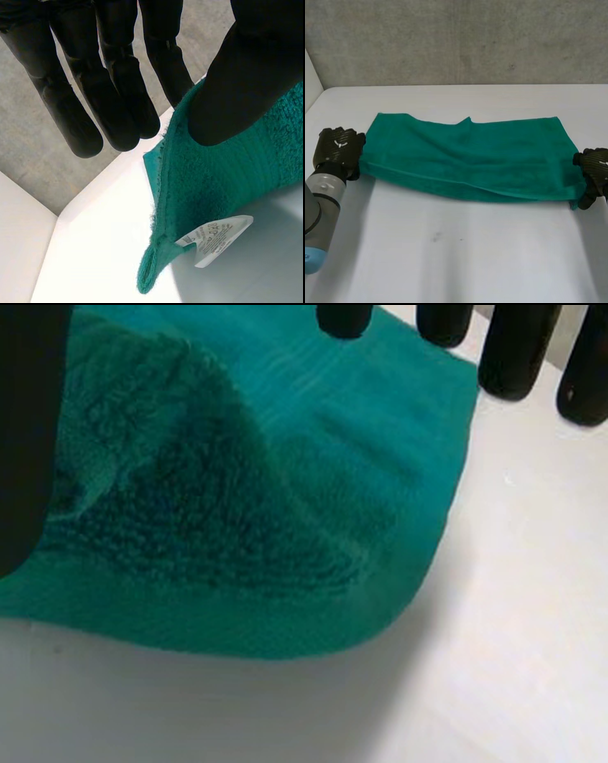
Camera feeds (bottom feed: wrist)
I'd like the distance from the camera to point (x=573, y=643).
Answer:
Approx. 9.4 inches.
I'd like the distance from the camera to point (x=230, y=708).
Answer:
Approx. 5.8 inches.
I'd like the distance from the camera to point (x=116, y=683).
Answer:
Approx. 5.4 inches.
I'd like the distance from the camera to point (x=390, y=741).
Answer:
Approx. 6.4 inches.
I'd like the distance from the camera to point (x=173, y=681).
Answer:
Approx. 5.7 inches.
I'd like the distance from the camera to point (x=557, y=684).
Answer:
Approx. 8.4 inches.
